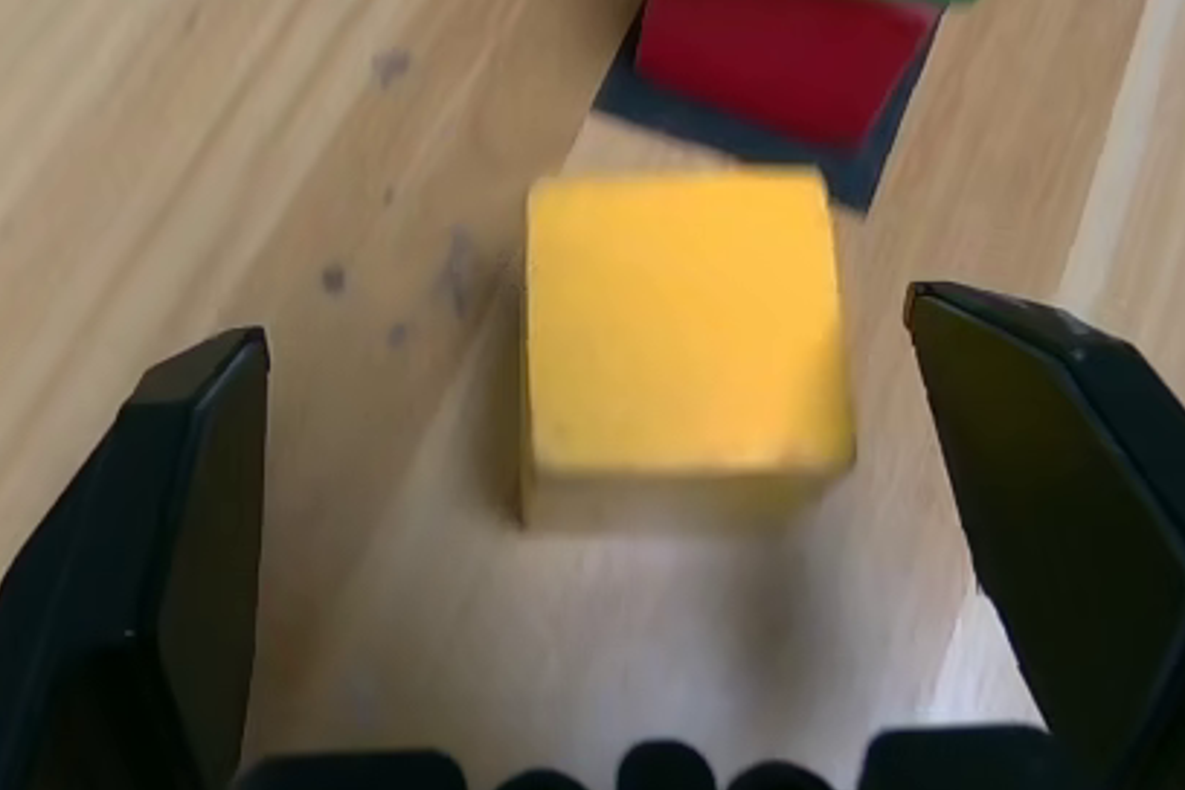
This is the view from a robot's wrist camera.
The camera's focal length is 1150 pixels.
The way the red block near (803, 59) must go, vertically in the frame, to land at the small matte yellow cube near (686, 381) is down.
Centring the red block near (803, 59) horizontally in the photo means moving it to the left.
